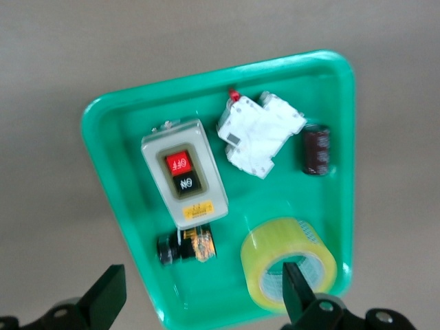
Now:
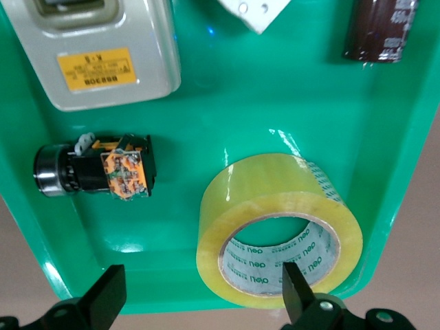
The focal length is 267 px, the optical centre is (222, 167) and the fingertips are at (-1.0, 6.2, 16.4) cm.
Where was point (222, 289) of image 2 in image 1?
[264, 304]
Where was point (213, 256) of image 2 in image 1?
[256, 285]
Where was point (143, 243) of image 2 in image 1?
[210, 285]
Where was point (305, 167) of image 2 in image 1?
[295, 224]
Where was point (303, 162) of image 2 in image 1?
[294, 220]
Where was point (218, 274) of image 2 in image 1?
[261, 295]
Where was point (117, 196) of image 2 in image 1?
[199, 261]
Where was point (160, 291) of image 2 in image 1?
[225, 314]
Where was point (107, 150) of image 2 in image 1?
[191, 235]
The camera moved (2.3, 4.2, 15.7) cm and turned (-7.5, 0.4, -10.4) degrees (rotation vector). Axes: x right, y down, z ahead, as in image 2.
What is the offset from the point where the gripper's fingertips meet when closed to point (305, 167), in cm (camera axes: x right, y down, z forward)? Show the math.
Same point in image 1: (295, 224)
Lens distortion: small
Without the rotation = (295, 224) rotated by (7.5, -0.4, 10.4) degrees = (283, 200)
Shift in y = 200 - 167 = 33 px
Pixels from centre = 200 - 167 = 33 px
Depth = (focal length × move down - pixels from centre × move ahead) / shift = (267 × 4.2 - 33 × 15.7) / 33 = (1121.4 - 518.1) / 33 = 603.3 / 33 = 18.3 cm
Right of the camera = (x - centre x) × depth / focal length = (305 - 222) × 18.3 / 267 = 5.7 cm
Down from the camera = (y - centre y) × depth / focal length = (167 - 167) × 18.3 / 267 = 0.0 cm
Offset = (right, down, depth) - fingertips = (5.7, 0.0, 18.3) - (-1.0, 6.2, 16.4) = (6.7, -6.2, 1.9) cm
Between the fingers? no
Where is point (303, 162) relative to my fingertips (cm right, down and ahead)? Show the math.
Same point in image 1: (294, 220)
Lens distortion: small
Without the rotation = (294, 220) rotated by (7.5, -0.4, 10.4) degrees = (283, 196)
Shift in y = 196 - 162 = 34 px
Pixels from centre = 196 - 167 = 29 px
Depth = (focal length × move down - pixels from centre × move ahead) / shift = (267 × 4.2 - 29 × 15.7) / 34 = (1121.4 - 455.3) / 34 = 666.1 / 34 = 19.6 cm
Right of the camera = (x - centre x) × depth / focal length = (303 - 222) × 19.6 / 267 = 5.9 cm
Down from the camera = (y - centre y) × depth / focal length = (162 - 167) × 19.6 / 267 = -0.4 cm
Offset = (right, down, depth) - fingertips = (5.9, -0.4, 19.6) - (-1.0, 6.2, 16.4) = (6.9, -6.6, 3.2) cm
Between the fingers? no
